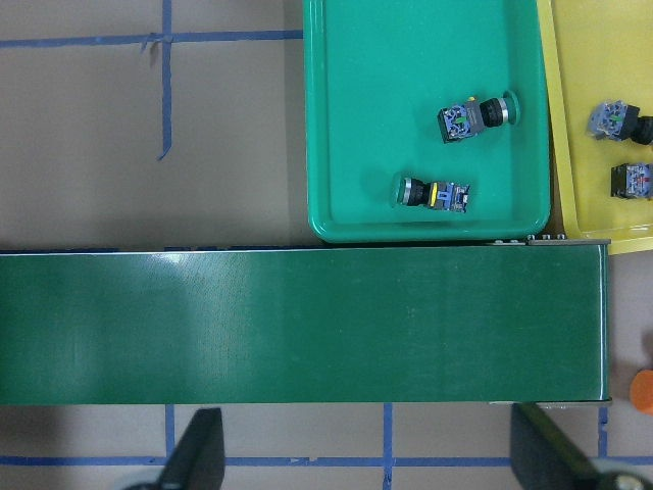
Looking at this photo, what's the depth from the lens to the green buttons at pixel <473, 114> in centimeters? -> The camera sees the green buttons at pixel <473, 114> at a depth of 49.0cm.
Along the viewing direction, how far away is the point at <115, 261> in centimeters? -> From the lens, the point at <115, 261> is about 46.8cm away.
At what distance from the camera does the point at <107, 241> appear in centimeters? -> The scene depth at the point at <107, 241> is 54.1cm.
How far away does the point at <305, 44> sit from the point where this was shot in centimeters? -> Seen from the camera, the point at <305, 44> lies at a depth of 50.3cm.
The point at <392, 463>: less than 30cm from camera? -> Nope
